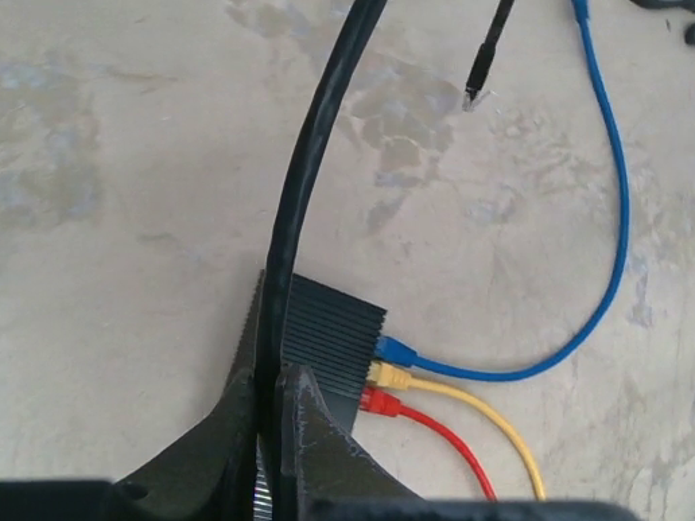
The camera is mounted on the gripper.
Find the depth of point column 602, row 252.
441 mm.

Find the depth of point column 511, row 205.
398 mm.

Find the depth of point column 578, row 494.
414 mm.

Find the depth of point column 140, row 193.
277 mm.

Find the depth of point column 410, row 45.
365 mm.

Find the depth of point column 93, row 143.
268 mm.

